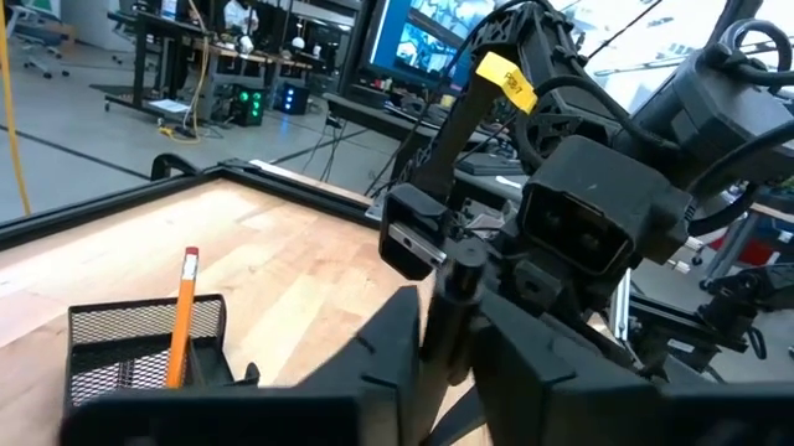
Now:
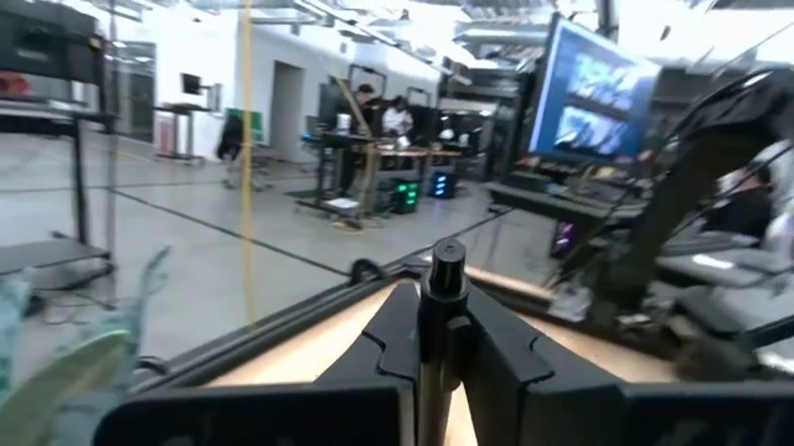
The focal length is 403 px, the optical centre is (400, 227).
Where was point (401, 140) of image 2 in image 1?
[244, 40]
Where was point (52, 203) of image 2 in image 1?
out of view
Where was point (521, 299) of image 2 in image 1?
[341, 203]
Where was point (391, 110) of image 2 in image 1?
[234, 3]
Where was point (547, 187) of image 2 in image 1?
[384, 105]
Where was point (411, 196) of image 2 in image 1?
[255, 107]
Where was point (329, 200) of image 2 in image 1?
[153, 100]
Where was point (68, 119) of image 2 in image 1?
out of view
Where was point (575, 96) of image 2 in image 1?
[417, 13]
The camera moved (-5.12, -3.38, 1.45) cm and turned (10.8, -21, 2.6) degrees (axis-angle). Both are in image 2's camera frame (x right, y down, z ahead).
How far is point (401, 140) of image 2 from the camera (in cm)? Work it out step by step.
Same point in image 1: (244, 40)
Lens distortion: small
Without the rotation = (244, 40) rotated by (-10.8, 21, -2.6) degrees = (398, 139)
Parallax in x = 398 − 401 = -3 px, too small to triangulate
Depth by eye ≈ 517.7 cm
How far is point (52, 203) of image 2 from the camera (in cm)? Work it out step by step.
Same point in image 1: out of view, so can't triangulate
Depth by eye ≈ 330.6 cm
